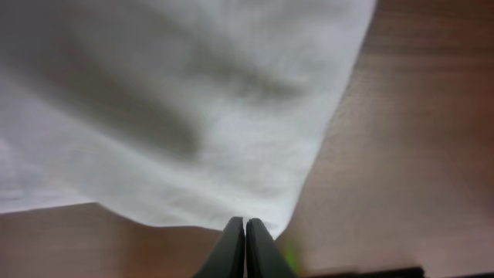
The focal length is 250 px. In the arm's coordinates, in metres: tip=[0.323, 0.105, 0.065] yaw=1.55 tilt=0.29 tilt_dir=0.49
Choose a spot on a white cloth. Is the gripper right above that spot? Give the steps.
White cloth: pixel (170, 96)
Where the gripper would land: (227, 117)
Gap right in the picture ≈ -0.030 m
Gap up in the picture ≈ 0.016 m
Picture right, in the arm's axes = (cos(yaw), sin(yaw)) = (cos(1.55), sin(1.55)) = (0.021, 1.000)
Picture up, in the arm's axes = (-sin(yaw), cos(yaw)) = (-1.000, 0.021)
Move = gap right · picture right + gap up · picture up = -0.030 · (0.021, 1.000) + 0.016 · (-1.000, 0.021) = (-0.017, -0.030) m
Goal = tip + move = (0.323, 0.105) + (-0.017, -0.030) = (0.306, 0.075) m
Length of the move = √((-0.017)² + (-0.030)²) = 0.034 m
Lined up (within 0.02 m)? 0.034 ≥ 0.02, so no
